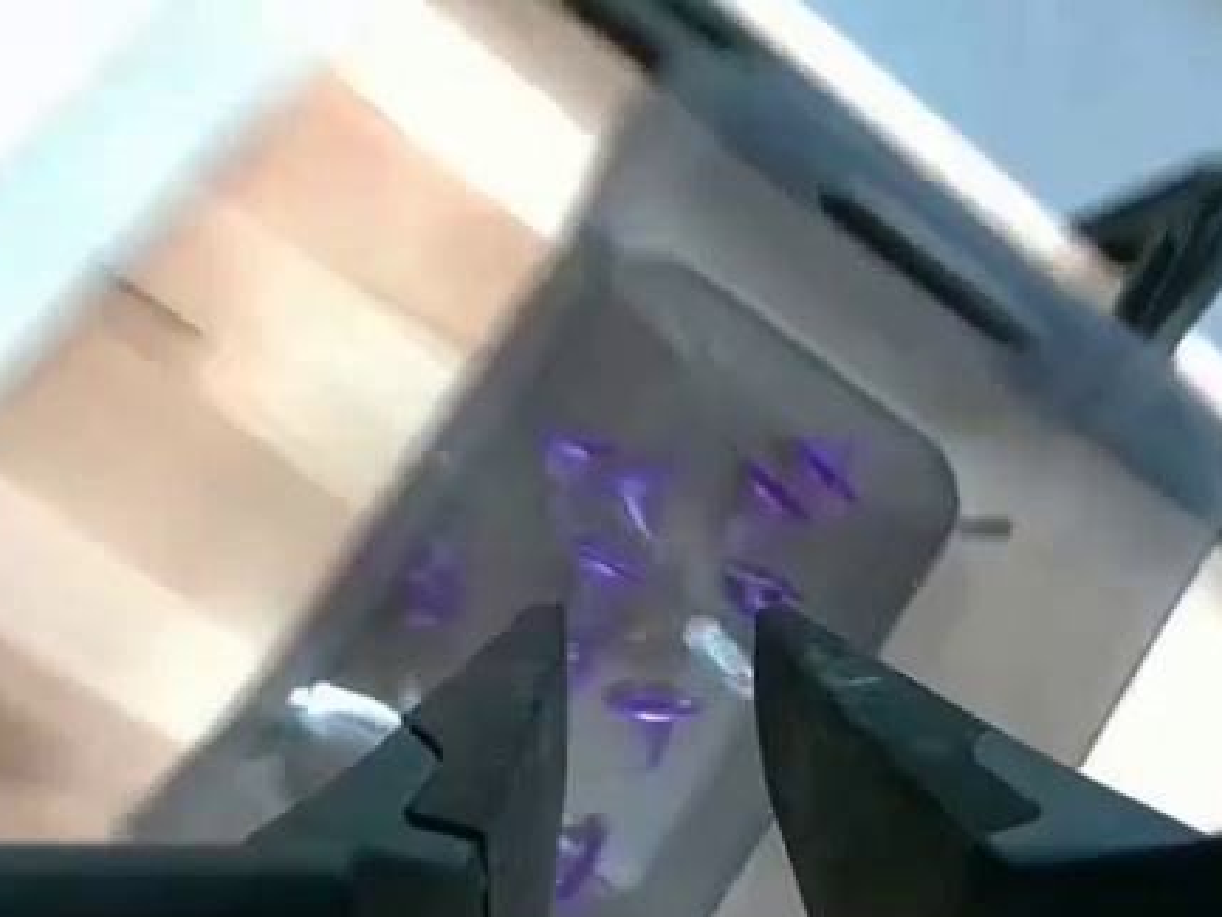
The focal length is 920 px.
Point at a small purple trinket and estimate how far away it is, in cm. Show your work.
Location: (585, 833)
Endpoints: (561, 901), (590, 813)
Apparent size = √((590 - 561)² + (901 - 813)²) = 93 px
Real size ≈ 2.4 cm
Depth = focal length × real size / apparent size = 920 × 2.4 / 93 = 23.7 cm
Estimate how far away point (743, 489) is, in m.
0.243
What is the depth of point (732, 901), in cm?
24.1
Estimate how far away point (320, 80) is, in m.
0.239
